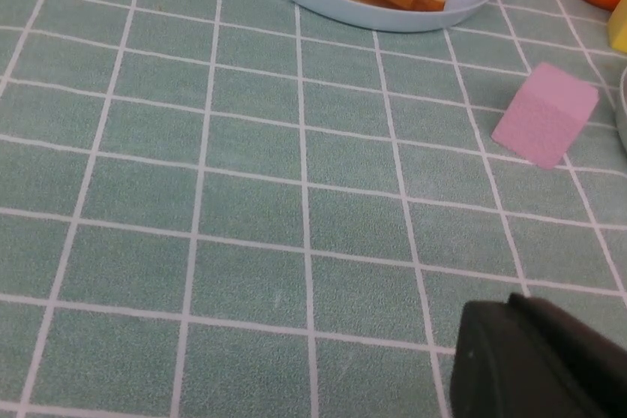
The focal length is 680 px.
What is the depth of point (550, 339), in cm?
10.1
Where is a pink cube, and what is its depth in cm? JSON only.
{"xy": [548, 113], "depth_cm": 33.9}
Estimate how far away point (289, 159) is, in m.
0.32
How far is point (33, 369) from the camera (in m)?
0.22
